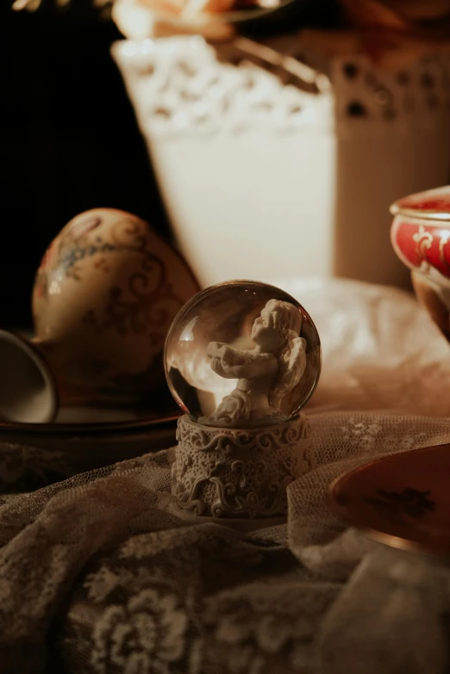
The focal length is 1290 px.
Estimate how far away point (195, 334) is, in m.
0.392
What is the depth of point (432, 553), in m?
0.307
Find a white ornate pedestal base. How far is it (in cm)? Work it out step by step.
Pixel: (239, 468)
Endpoints: (173, 480), (313, 456)
Span in pixels = sqrt((313 - 173)^2 + (480 - 456)^2) = 142 px
Actual span: about 4.1 cm
Depth = focal length * actual span / span in pixels = 1290 * 4.1 / 142 = 37.2 cm
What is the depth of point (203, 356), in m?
0.390
